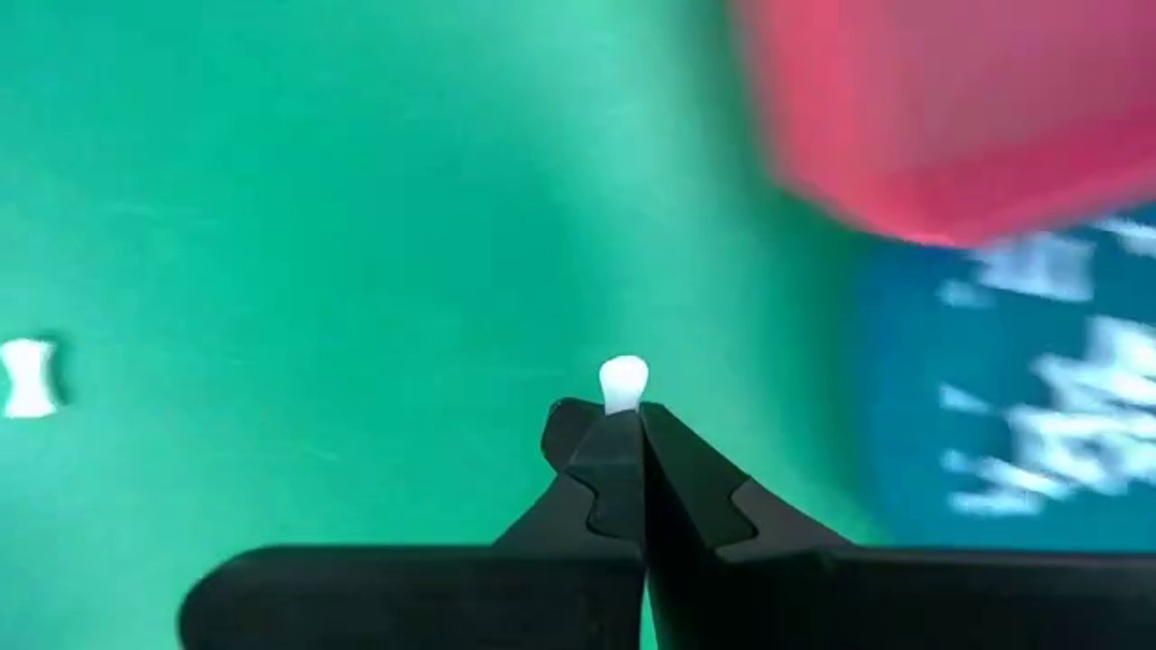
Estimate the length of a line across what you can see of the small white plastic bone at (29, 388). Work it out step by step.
Actual size: about 2.6 cm
Edges: (26, 338), (31, 417)
Size in pixels = sqrt((31 - 26)^2 + (417 - 338)^2) = 79 px
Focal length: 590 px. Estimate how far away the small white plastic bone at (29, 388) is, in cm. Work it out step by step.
Distance = focal length * actual size / size in pixels = 590 * 2.6 / 79 = 19.4 cm
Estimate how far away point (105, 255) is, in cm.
17.6
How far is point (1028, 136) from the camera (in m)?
0.185
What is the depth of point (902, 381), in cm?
20.3
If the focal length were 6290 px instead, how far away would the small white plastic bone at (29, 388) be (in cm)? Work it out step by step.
Distance = focal length * actual size / size in pixels = 6290 * 2.6 / 79 = 207.0 cm
